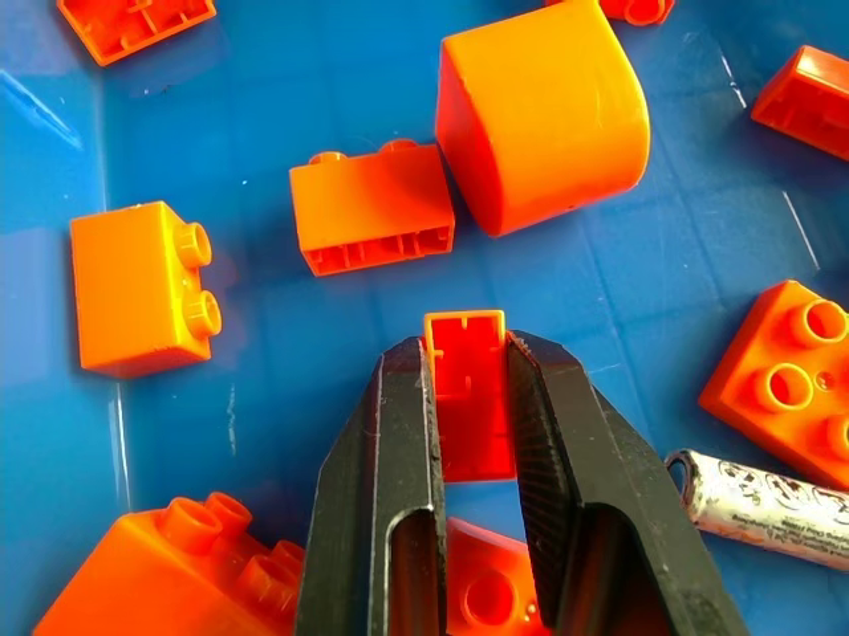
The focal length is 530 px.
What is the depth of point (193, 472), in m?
0.102
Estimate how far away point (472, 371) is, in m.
0.097
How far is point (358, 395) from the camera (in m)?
0.106
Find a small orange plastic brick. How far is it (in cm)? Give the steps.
Location: (467, 384)
Endpoints: (464, 312), (474, 480)
Size in pixels = sqrt((474 - 464)**2 + (480 - 312)**2) = 168 px
Real size ~ 3.0 cm
Depth = focal length * real size / size in pixels = 530 * 3.0 / 168 = 9.5 cm
